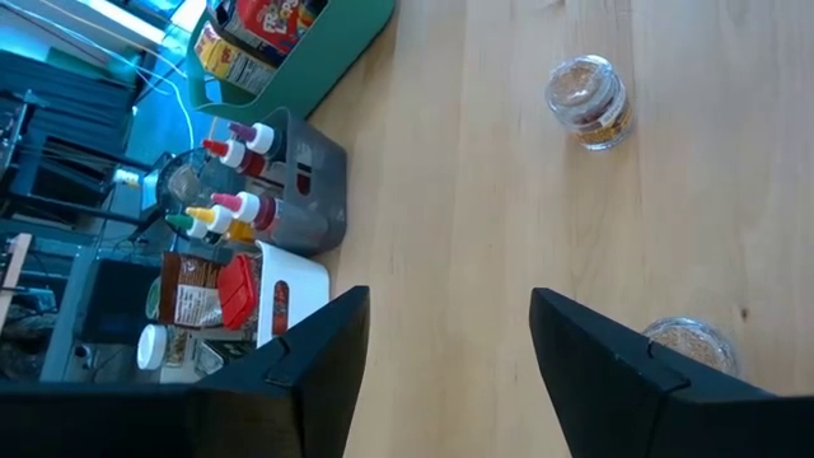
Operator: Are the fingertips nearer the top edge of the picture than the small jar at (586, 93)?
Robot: no
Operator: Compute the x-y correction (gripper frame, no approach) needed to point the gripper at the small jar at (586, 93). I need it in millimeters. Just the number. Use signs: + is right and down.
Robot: [90, -51]
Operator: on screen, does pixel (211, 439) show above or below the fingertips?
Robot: below
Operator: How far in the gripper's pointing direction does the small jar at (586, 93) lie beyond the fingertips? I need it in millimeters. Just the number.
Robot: 151
